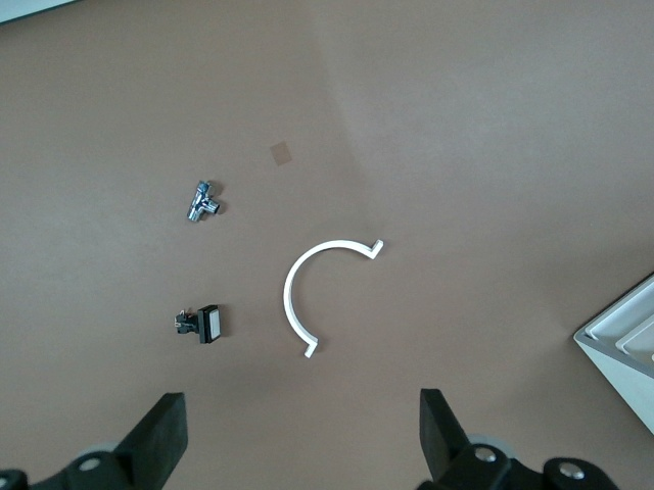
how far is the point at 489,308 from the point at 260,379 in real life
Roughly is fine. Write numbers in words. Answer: thirty-six centimetres
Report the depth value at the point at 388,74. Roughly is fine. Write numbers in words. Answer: fifty-five centimetres
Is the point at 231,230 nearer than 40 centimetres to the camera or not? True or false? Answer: false
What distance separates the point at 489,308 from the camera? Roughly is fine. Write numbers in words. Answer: fifty-eight centimetres
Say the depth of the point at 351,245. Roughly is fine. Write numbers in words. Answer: fifty-six centimetres
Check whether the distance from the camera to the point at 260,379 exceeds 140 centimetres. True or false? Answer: false
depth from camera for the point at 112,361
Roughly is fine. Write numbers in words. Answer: sixty centimetres
